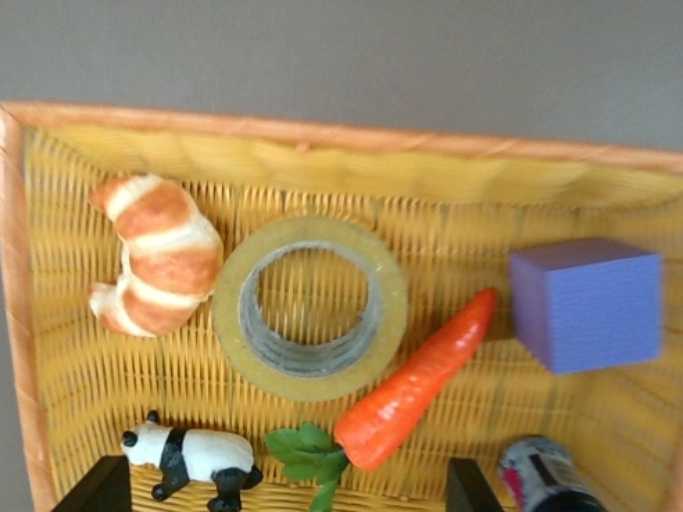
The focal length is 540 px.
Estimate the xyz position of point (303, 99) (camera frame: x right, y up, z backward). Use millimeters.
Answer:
(-24, 96, -336)

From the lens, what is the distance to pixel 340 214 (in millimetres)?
345

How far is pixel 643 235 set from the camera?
327mm

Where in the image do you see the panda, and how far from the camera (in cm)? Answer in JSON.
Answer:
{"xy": [193, 454], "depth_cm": 34.2}

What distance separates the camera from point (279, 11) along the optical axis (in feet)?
1.073

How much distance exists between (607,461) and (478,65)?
0.268 metres

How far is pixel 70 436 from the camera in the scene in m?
0.333

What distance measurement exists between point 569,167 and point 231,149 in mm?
180

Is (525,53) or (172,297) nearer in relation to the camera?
(172,297)

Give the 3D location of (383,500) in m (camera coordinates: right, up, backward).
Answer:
(0.031, -0.177, -0.381)

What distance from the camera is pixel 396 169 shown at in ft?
0.995

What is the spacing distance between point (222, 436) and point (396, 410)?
118 millimetres

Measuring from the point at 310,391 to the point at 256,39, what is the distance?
214 millimetres

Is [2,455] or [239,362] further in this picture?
[2,455]

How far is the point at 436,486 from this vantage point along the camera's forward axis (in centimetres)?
38.0

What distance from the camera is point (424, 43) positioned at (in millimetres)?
332

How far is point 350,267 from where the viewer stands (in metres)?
0.354

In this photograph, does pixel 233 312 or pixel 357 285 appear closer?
pixel 233 312
